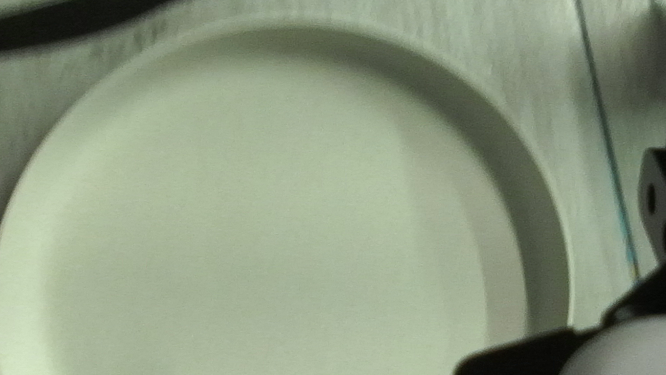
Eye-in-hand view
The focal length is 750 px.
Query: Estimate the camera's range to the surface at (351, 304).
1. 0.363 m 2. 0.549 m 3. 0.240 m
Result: 1. 0.363 m
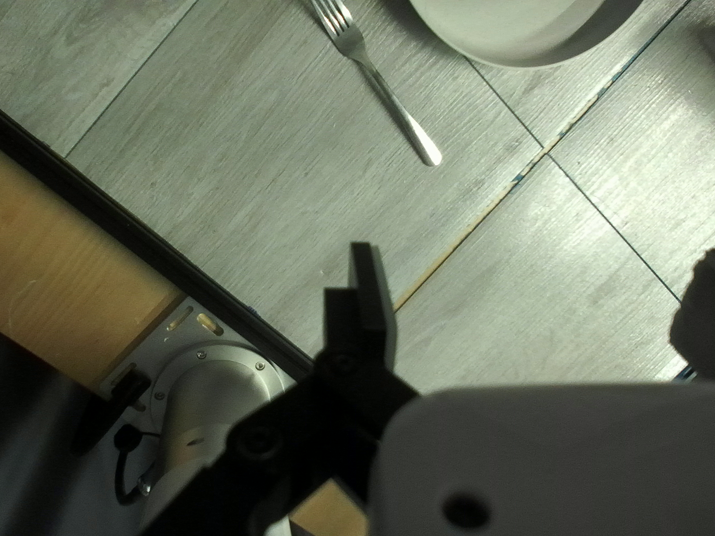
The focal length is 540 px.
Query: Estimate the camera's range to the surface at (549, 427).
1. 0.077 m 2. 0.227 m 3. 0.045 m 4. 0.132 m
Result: 1. 0.077 m
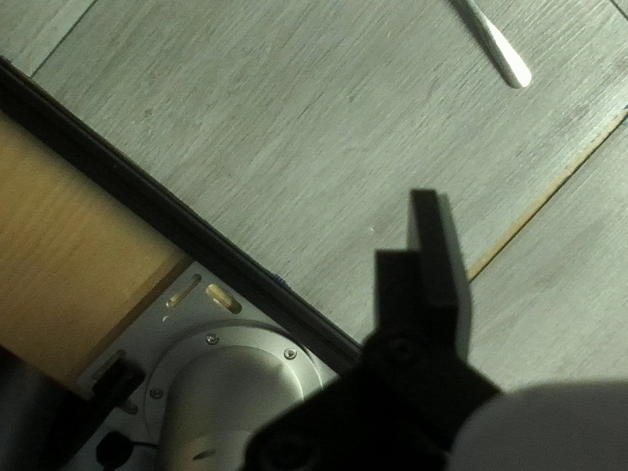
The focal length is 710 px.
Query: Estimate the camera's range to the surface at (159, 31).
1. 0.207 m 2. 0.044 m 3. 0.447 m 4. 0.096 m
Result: 3. 0.447 m
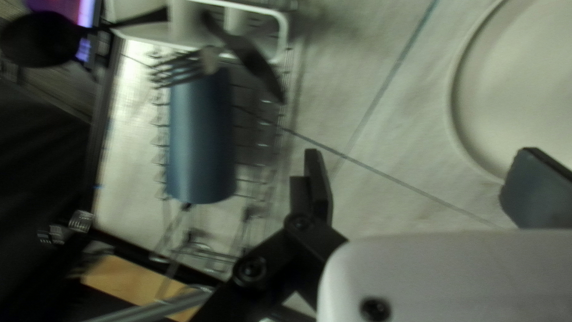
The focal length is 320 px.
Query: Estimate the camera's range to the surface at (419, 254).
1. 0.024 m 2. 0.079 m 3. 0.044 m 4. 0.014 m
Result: 2. 0.079 m
